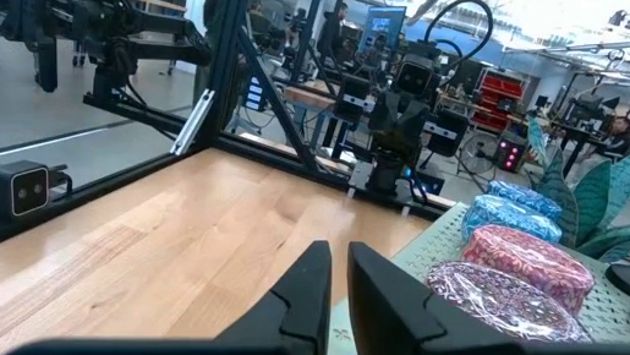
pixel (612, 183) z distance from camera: 40.2 centimeters
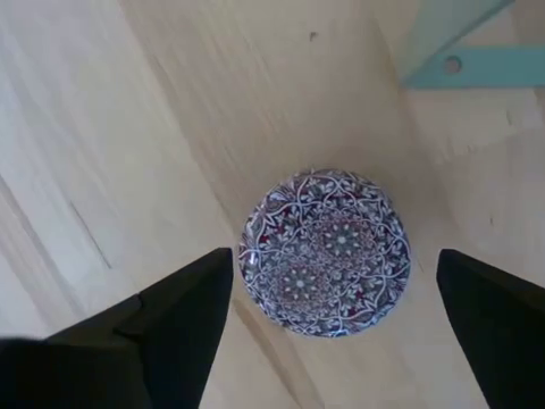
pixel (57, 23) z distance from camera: 16.4 centimeters
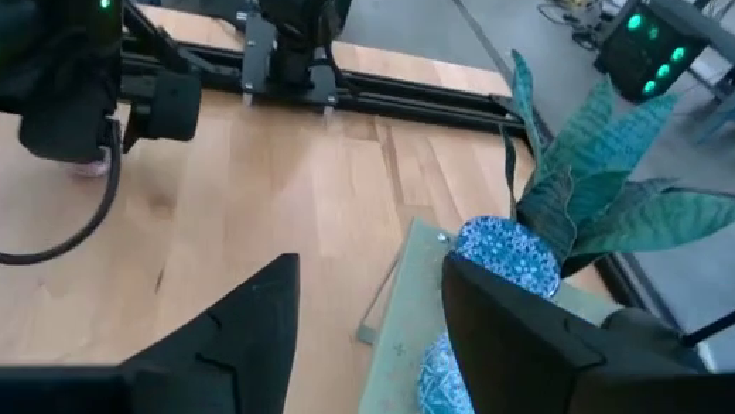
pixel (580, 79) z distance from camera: 312.2 centimeters
